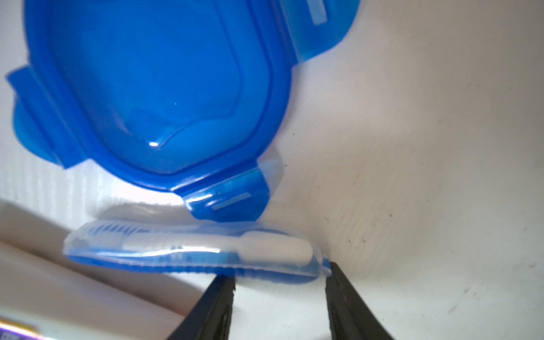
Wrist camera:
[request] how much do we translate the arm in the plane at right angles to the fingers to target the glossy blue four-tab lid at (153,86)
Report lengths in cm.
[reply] Slide 4.0cm to the left and 8.2cm up.
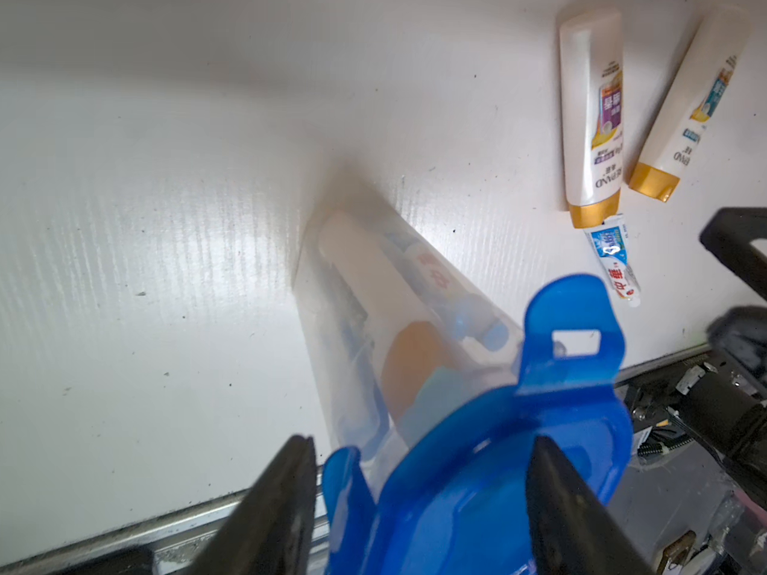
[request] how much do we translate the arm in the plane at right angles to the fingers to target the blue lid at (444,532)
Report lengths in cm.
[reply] Slide 0.6cm to the right and 1.7cm down.
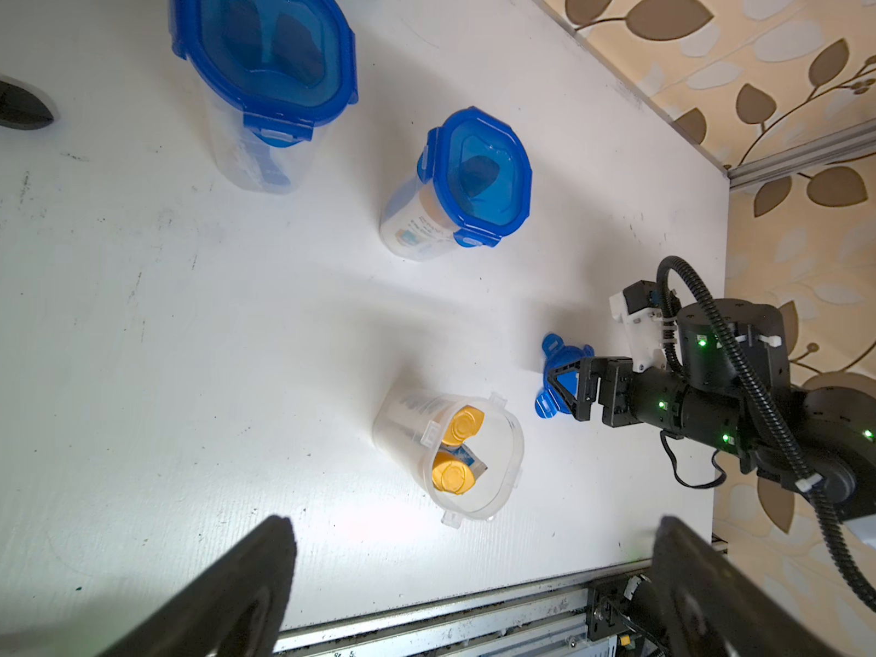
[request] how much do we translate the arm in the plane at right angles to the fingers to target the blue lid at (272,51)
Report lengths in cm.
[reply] Slide 12.1cm to the left and 12.8cm up.
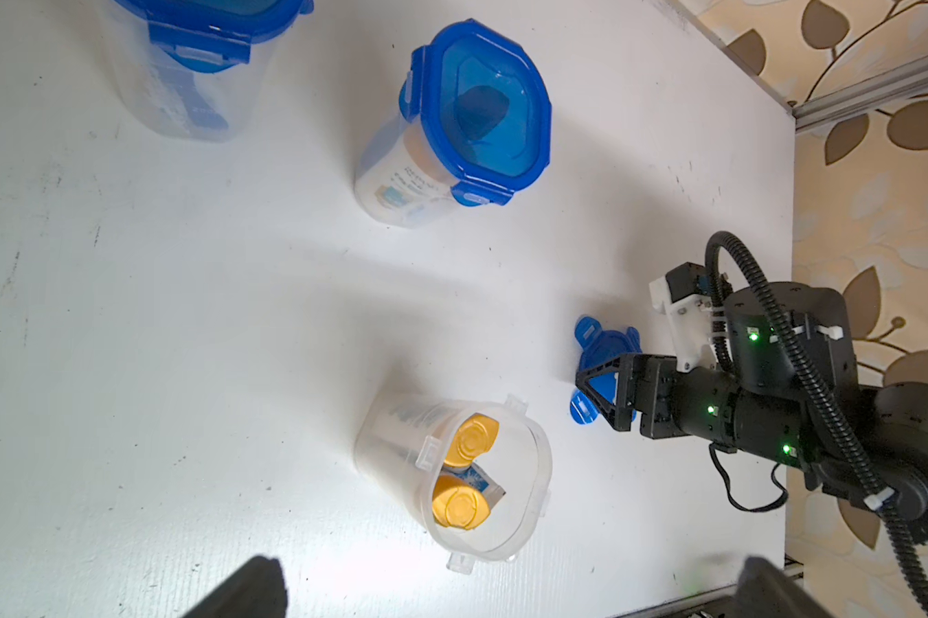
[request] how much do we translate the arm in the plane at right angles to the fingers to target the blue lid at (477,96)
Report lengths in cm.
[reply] Slide 1.7cm to the left and 7.7cm up.
